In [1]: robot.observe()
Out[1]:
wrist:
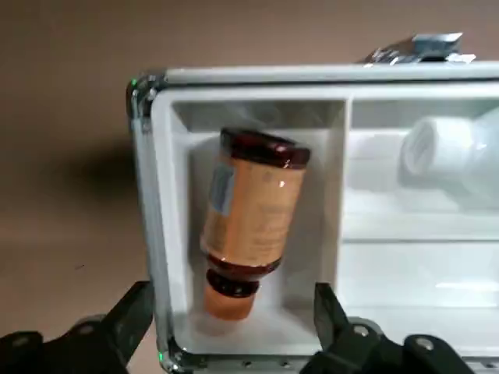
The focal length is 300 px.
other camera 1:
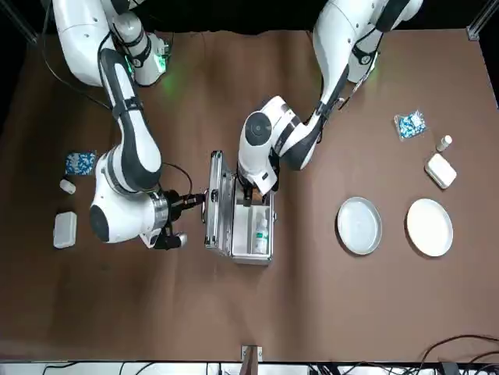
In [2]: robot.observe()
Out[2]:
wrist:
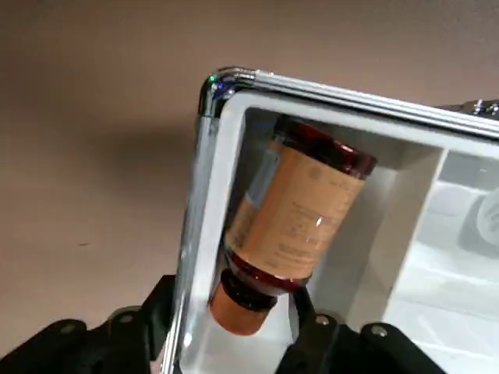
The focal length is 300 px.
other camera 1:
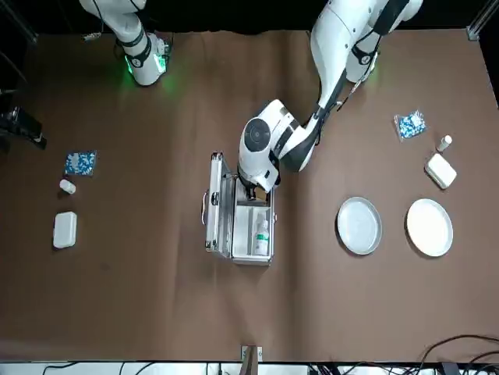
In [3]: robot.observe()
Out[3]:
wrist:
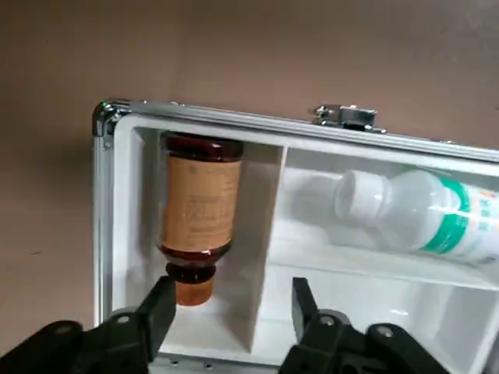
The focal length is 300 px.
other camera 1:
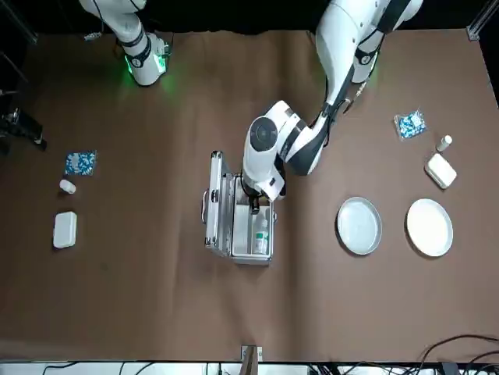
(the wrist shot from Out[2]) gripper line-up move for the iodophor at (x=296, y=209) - Right by 2.6 centimeters; up by 4.9 centimeters.
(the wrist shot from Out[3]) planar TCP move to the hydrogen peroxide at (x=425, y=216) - Right by 9.8 centimeters; up by 3.7 centimeters.
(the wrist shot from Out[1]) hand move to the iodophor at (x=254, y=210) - Right by 1.0 centimeters; up by 4.4 centimeters; back by 1.5 centimeters.
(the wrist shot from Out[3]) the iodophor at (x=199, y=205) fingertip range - 4.7 centimeters.
